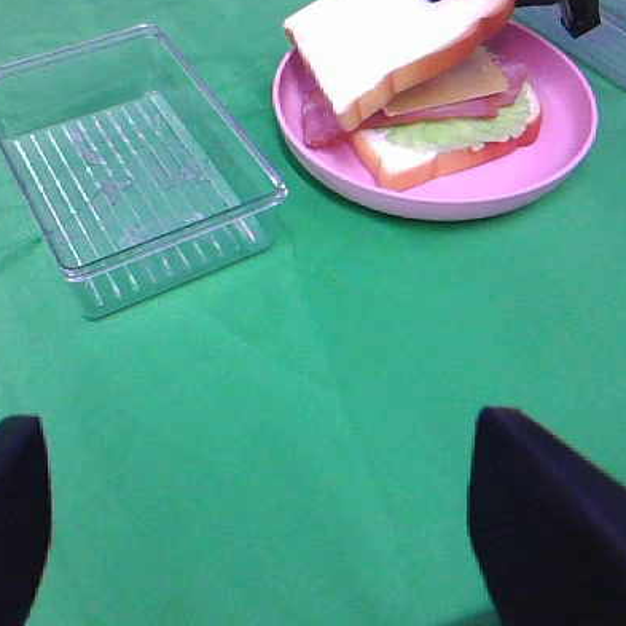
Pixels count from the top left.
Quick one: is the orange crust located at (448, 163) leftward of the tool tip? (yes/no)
No.

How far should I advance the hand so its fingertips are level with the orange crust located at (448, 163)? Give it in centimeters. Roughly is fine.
39 cm.

